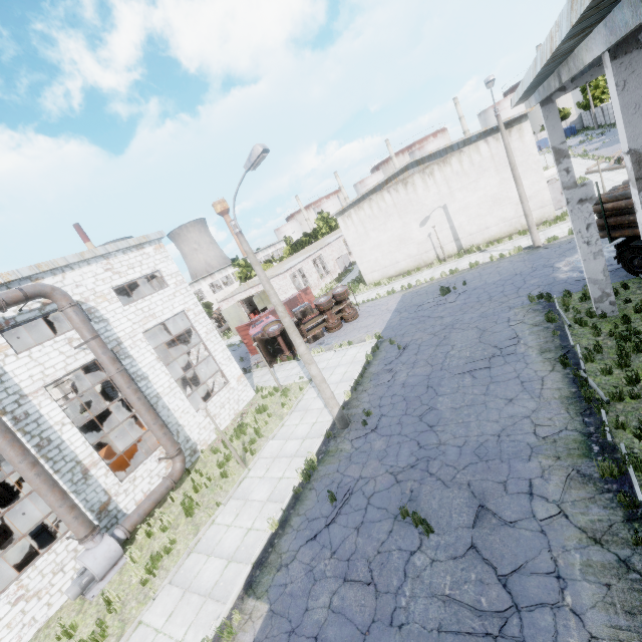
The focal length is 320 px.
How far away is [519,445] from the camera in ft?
28.3

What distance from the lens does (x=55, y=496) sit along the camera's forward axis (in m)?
11.1

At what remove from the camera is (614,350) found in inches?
397

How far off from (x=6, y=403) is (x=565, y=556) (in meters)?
17.0

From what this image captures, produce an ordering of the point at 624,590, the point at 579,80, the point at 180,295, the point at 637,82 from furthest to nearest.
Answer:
the point at 180,295, the point at 579,80, the point at 624,590, the point at 637,82

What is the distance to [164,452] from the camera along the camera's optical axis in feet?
50.9

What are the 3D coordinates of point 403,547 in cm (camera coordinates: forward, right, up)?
(764, 197, -539)

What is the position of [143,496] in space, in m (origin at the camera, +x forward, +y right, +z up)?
(14.34, -7.91, -7.82)

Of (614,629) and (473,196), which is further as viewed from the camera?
(473,196)

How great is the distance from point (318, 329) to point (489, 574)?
770 inches

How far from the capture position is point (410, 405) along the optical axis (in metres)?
12.3

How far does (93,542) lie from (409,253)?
2865cm

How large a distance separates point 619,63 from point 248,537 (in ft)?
44.3

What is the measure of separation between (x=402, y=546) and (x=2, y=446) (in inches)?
498

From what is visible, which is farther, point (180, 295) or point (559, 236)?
point (559, 236)

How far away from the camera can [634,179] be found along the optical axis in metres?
4.83

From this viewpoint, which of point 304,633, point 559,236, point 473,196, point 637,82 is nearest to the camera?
point 637,82

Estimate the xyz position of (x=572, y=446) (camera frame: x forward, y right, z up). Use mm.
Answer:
(7930, 6207, -3110)

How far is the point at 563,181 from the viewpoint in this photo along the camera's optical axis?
34.6 ft

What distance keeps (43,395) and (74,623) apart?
7.71 metres

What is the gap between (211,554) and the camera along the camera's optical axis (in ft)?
33.7

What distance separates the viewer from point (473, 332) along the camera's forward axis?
595 inches

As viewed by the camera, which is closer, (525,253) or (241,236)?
(241,236)
